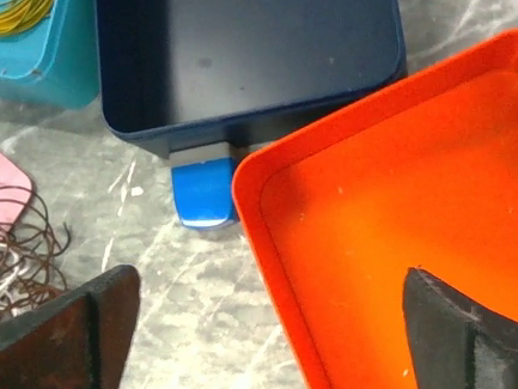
fingers to the orange tray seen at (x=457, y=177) forward along the gripper's pointing direction ... 5.4 inches
tool tip to the yellow coil ... 14.6 inches
required lateral move for the orange tray ... Right
